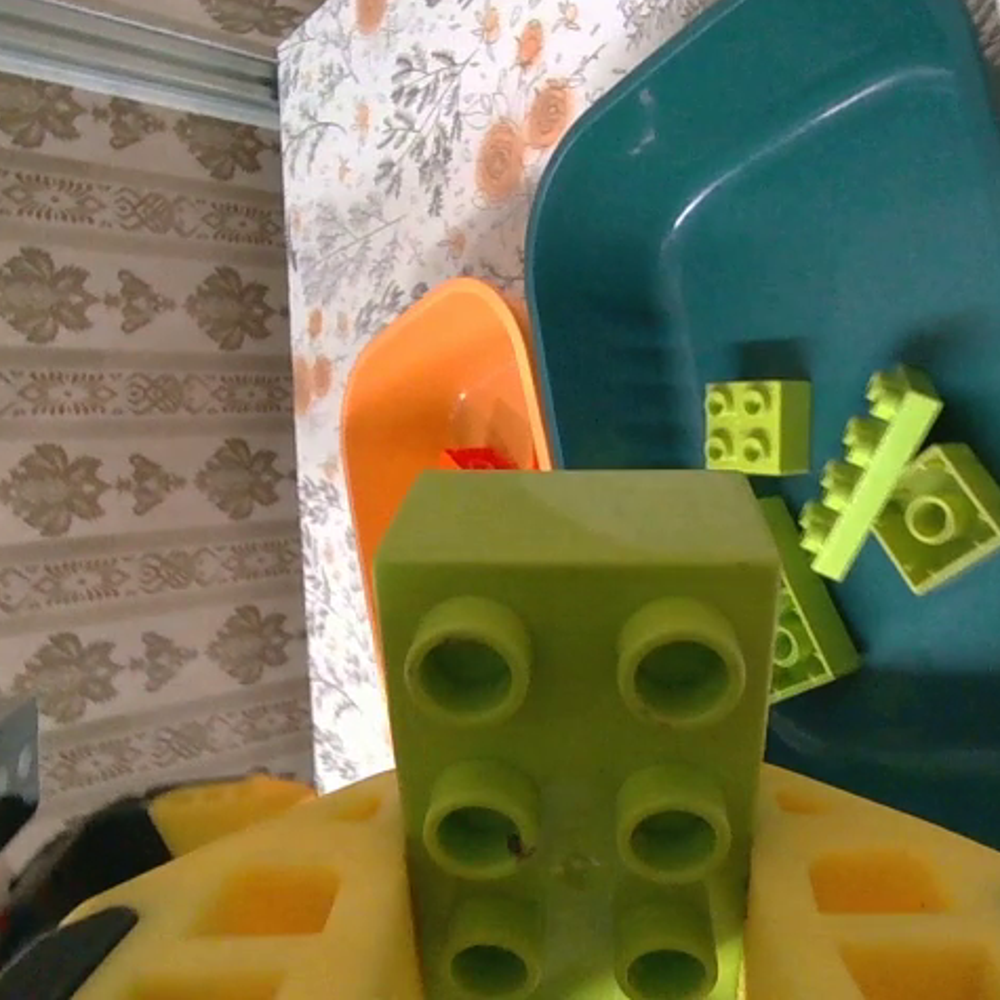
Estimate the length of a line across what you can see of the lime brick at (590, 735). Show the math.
True size: about 3.3 cm
Opposite edges: (394, 735), (763, 735)
Size in pixels = 763 - 394 = 369 px
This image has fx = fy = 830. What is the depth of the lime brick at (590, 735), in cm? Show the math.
Depth = focal length * true size / size in pixels = 830 * 3.3 / 369 = 7.4 cm
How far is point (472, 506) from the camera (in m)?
0.079
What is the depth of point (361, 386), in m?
0.414
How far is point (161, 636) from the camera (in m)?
0.653
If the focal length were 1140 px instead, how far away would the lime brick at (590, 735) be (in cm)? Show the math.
Depth = focal length * true size / size in pixels = 1140 * 3.3 / 369 = 10.2 cm
